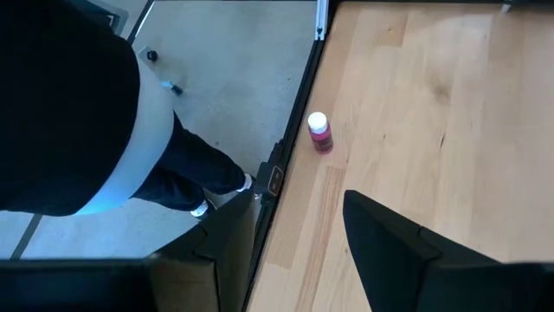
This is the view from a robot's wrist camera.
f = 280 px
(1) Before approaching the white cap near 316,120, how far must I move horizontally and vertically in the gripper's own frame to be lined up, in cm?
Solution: right by 4.8 centimetres, down by 4.2 centimetres
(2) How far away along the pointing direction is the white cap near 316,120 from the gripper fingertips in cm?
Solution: 30.7 centimetres
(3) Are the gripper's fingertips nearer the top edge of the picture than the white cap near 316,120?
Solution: no
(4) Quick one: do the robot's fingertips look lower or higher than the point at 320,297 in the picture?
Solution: higher
